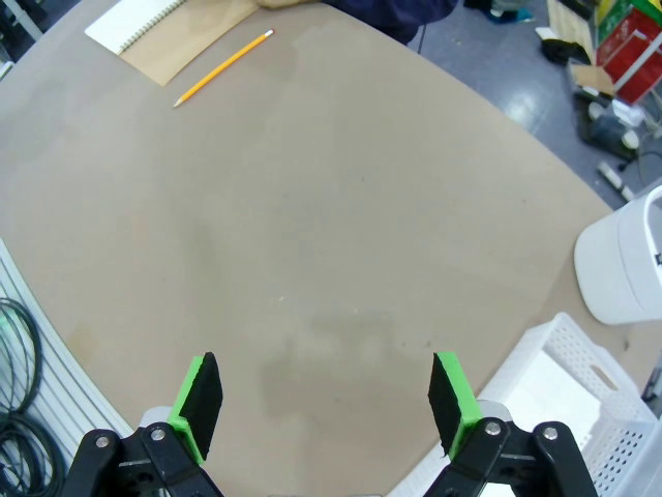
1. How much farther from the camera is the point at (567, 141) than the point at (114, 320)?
103.6 cm
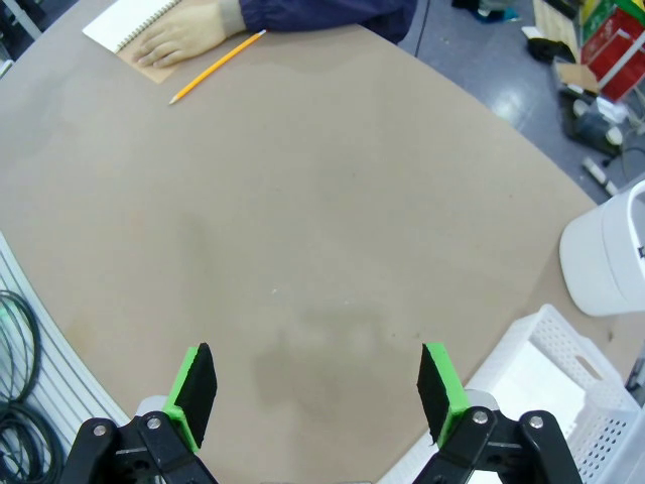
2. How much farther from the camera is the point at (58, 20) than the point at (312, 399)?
15.0 cm
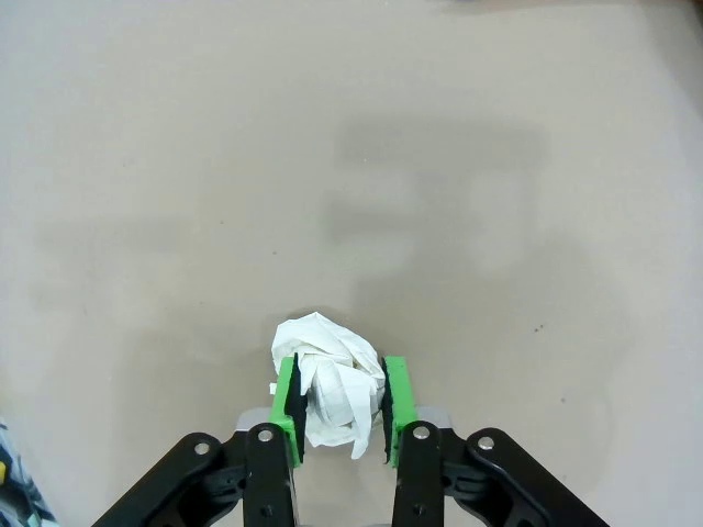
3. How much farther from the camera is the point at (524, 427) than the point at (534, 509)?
8.1 cm
